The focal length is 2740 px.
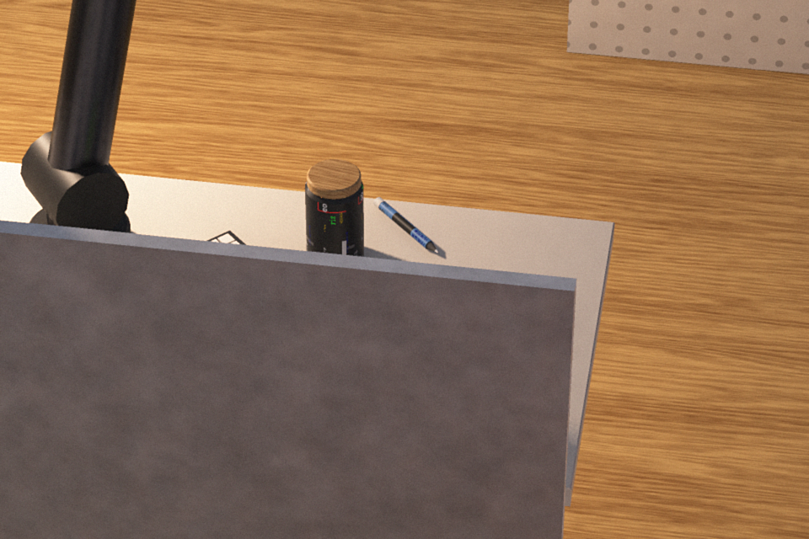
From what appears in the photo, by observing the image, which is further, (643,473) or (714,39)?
(714,39)

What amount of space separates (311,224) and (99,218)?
0.882 ft

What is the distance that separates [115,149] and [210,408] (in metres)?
2.020

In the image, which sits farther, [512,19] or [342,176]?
[512,19]

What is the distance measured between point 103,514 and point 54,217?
546 mm

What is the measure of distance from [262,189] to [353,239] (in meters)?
0.218

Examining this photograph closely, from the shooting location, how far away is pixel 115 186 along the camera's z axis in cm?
345.6

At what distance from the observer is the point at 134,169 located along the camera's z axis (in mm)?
4813

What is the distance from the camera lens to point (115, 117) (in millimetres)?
3427

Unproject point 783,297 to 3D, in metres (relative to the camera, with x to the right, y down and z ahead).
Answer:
(0.627, 0.047, 4.542)

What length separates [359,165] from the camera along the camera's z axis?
4824mm

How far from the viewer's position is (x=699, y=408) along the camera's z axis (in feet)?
14.200

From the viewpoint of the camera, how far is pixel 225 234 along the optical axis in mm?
3557

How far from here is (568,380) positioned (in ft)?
9.159

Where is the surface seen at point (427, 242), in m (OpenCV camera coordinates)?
(0.030, -0.035, 3.547)

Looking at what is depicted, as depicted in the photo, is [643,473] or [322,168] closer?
[322,168]

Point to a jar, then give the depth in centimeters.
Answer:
(334, 208), 344.7 centimeters

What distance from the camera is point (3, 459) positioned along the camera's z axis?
9.821ft
